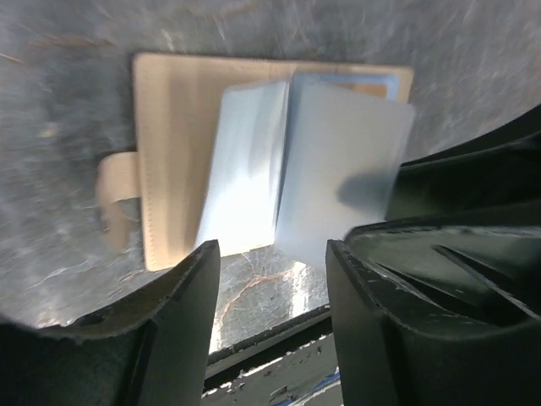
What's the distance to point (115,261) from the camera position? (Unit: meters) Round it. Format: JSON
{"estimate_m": 0.18}
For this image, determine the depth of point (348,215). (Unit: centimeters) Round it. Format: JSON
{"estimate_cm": 18}
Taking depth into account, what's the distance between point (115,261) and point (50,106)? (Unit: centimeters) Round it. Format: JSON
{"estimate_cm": 8}
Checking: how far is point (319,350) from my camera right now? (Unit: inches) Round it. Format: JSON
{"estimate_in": 12}
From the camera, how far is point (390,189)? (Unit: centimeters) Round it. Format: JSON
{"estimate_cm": 17}
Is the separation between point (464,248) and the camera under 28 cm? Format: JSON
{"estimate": true}
